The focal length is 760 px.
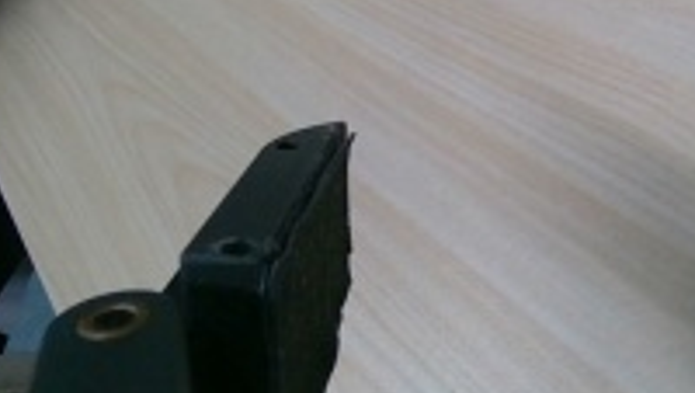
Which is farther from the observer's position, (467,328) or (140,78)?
(140,78)

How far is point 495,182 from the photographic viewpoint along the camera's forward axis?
173 millimetres

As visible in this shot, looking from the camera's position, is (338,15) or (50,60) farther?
(50,60)

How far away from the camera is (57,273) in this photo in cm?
30.7

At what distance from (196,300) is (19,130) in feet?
1.136

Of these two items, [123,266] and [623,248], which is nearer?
[623,248]

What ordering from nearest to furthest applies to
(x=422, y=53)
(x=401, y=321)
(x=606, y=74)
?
(x=606, y=74) < (x=401, y=321) < (x=422, y=53)

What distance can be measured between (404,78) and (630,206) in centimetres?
8.0

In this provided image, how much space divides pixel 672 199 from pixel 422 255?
0.205 feet

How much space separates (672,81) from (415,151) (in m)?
0.069

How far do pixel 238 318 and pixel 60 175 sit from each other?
285 mm

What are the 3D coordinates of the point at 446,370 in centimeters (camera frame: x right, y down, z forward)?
(2.2, 3.8, 16.7)

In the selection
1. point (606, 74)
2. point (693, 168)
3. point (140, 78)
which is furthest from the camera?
point (140, 78)

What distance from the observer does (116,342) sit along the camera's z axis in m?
0.068

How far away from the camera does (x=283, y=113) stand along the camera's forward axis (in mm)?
240

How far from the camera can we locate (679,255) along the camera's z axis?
137 mm

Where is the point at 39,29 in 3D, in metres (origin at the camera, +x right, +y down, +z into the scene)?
(-0.158, -0.088, 0.415)

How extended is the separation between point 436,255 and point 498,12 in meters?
0.065

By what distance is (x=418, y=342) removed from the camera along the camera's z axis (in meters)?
0.175

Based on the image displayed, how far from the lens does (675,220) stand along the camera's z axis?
0.140 m

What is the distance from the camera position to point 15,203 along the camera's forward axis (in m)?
0.357

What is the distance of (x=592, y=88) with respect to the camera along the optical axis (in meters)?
0.161

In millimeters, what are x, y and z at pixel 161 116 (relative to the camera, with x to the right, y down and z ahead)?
(-67, -30, 292)
